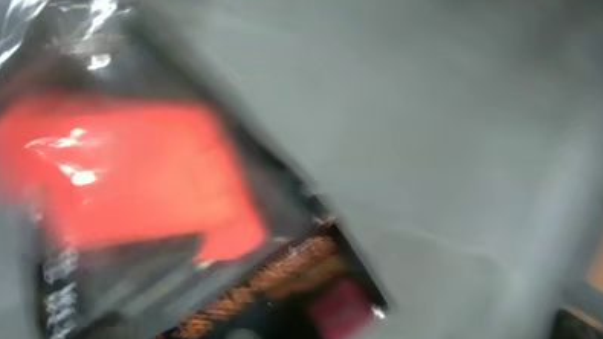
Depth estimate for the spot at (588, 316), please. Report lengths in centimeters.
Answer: Close to 16.2 cm.
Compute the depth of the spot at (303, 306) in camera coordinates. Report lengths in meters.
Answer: 0.144 m from the camera.
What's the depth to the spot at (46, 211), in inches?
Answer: 4.4 in from the camera.
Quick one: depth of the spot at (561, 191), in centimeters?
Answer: The spot at (561, 191) sits about 17.0 cm away.
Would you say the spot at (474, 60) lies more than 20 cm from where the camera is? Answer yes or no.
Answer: No.
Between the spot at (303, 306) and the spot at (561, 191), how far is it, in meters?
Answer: Somewhere around 0.101 m.
